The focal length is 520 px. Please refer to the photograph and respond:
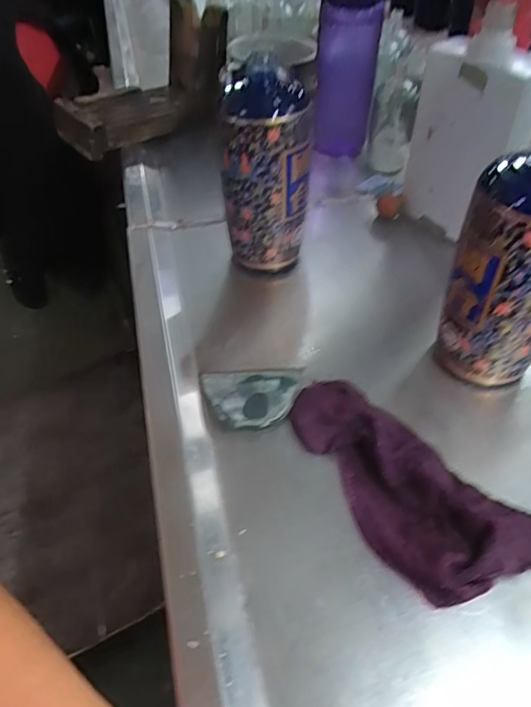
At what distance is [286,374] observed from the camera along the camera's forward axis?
428mm

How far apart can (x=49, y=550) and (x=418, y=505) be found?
828 millimetres

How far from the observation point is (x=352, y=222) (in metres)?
0.616

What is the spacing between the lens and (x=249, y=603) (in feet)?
1.020

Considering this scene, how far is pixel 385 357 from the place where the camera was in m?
0.690

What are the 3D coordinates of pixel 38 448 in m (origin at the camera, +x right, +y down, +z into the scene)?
(-0.470, 0.197, 1.082)

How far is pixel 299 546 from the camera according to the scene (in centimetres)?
33.7

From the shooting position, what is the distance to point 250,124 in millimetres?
439

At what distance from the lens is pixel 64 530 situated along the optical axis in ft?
3.210

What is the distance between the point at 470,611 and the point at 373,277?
1.330 feet

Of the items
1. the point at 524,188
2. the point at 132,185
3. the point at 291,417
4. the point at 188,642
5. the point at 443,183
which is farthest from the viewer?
the point at 132,185

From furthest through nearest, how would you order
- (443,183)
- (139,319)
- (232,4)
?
(232,4), (139,319), (443,183)

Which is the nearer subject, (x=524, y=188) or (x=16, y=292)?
(x=524, y=188)

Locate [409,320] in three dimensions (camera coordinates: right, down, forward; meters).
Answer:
(0.183, -0.042, 0.665)

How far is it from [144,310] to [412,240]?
333mm

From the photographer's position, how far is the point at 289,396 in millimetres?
410

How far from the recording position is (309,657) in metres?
0.291

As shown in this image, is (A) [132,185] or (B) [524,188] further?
(A) [132,185]

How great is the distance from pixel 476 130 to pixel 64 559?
3.022 ft

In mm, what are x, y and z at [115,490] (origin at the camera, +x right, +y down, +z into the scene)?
(-292, 268, 1020)

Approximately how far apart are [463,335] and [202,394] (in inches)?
8.20

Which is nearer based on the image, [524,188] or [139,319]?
[524,188]

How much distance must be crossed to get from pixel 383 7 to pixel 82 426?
2.998 feet
